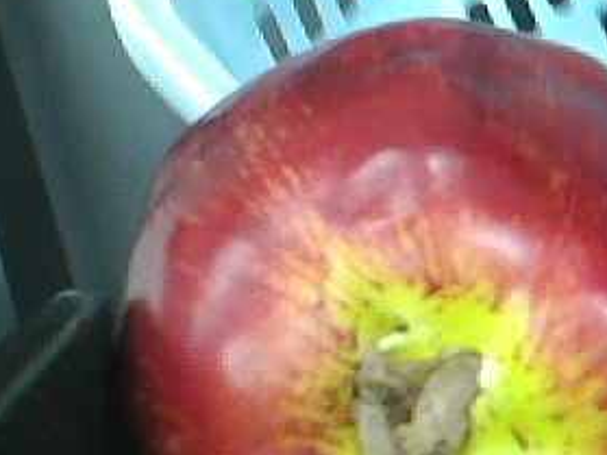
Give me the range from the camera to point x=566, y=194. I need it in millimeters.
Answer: The depth is 101 millimeters.
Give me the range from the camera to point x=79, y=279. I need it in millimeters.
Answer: The depth is 435 millimeters.
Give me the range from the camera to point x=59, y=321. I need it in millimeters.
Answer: The depth is 113 millimeters.
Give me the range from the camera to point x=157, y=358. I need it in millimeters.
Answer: The depth is 111 millimeters.
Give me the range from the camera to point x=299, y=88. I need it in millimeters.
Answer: The depth is 112 millimeters.
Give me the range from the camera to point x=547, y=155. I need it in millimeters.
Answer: The depth is 103 millimeters.
